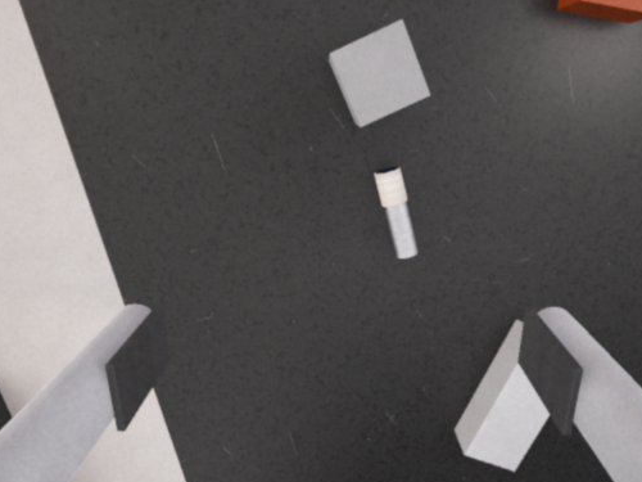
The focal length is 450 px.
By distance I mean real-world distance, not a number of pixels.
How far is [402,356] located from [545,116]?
6.51 inches

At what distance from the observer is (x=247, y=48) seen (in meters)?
0.235

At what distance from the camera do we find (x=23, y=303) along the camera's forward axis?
1.044m

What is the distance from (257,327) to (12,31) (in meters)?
0.926

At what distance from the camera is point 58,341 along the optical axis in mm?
1070

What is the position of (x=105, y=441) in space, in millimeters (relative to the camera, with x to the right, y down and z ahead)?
(-528, 493, 1150)

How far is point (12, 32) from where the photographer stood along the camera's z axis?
2.890ft

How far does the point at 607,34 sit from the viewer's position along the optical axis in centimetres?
23.1

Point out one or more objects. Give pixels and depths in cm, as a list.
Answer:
- cube [379, 73]: 20.5 cm
- battery [397, 212]: 24.5 cm
- block [502, 410]: 26.8 cm

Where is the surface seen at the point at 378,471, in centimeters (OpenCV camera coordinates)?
(4.0, 15.8, 31.3)

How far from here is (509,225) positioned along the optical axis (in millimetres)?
261

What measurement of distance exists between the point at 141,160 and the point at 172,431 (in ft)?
0.579

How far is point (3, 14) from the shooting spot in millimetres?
872

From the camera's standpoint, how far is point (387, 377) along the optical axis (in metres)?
0.291
